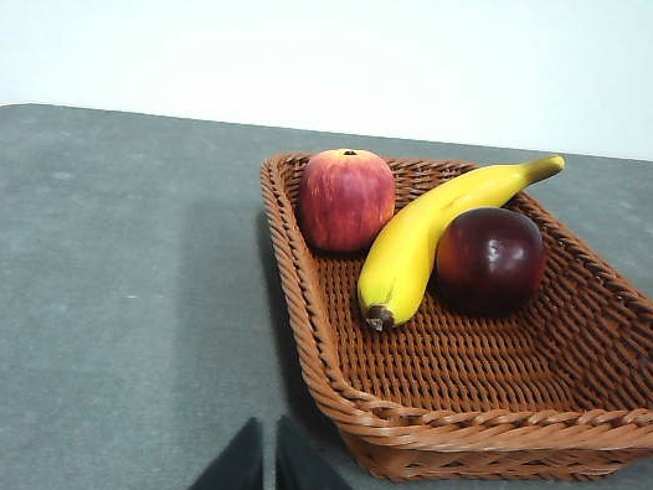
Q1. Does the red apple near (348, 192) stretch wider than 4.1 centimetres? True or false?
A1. True.

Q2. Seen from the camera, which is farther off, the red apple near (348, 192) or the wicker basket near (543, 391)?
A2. The red apple.

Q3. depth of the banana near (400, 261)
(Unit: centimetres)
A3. 33.8 centimetres.

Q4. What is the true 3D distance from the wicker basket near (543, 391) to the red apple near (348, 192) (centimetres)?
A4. 16.9 centimetres.

